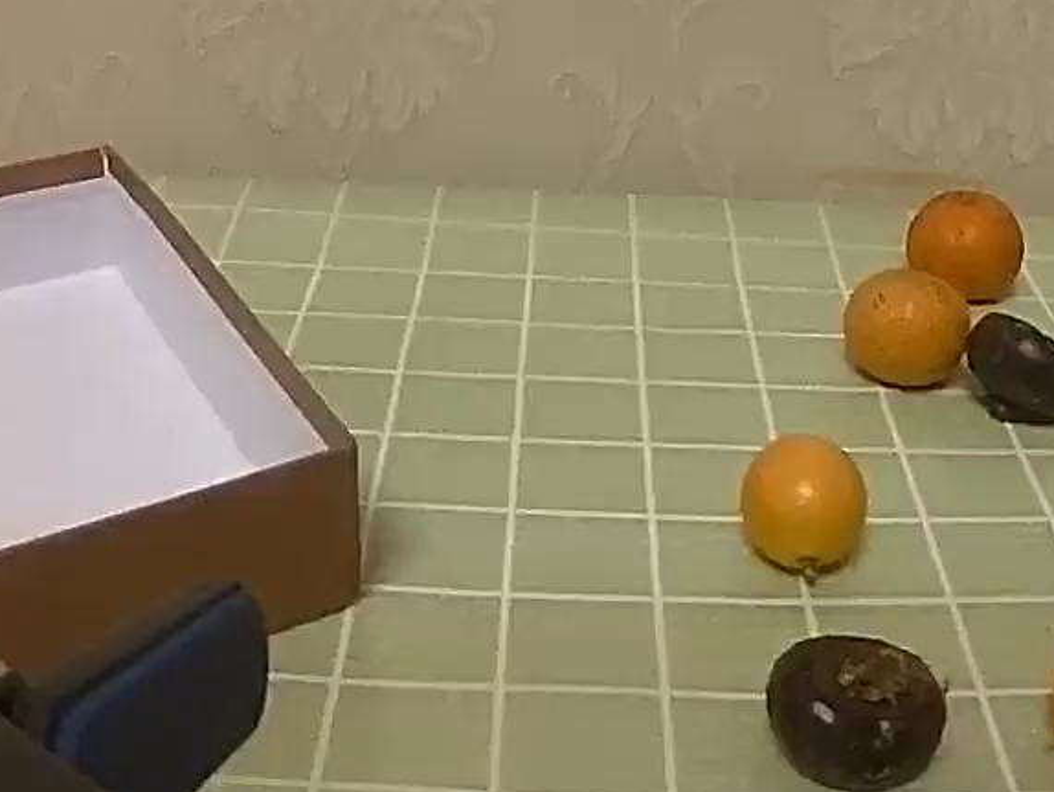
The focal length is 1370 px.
Picture the camera frozen in place: which way must the dark wrinkled fruit at pixel (x=858, y=710) move to reach the horizontal centre of the image? Answer in JSON.
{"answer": "left"}
Would the gripper, opening to 8.2 cm, be too small for the dark wrinkled fruit at pixel (x=858, y=710)? Answer in JSON.
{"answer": false}
